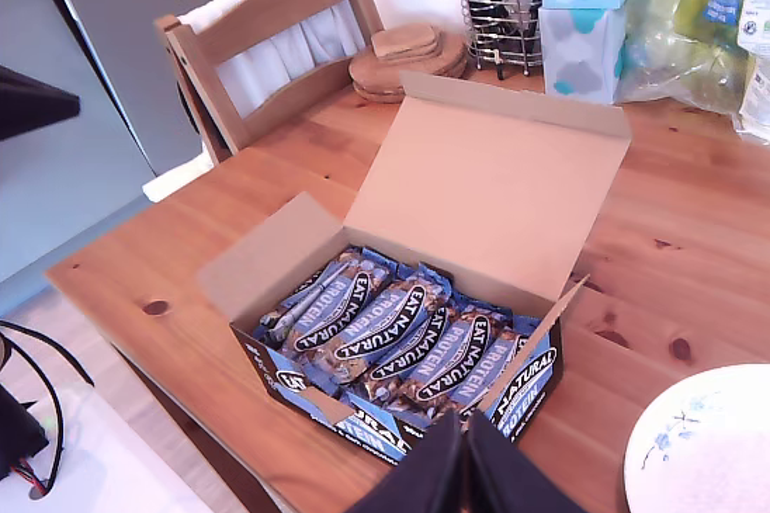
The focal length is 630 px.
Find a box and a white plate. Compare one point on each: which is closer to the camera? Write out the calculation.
Box: at (582, 40), depth ≈ 80.9 cm
White plate: at (758, 461), depth ≈ 44.2 cm
Comparison: 44.2 < 80.9
Closer: white plate
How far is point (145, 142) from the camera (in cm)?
205.1
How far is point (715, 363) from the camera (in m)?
0.515
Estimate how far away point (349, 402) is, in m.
0.468
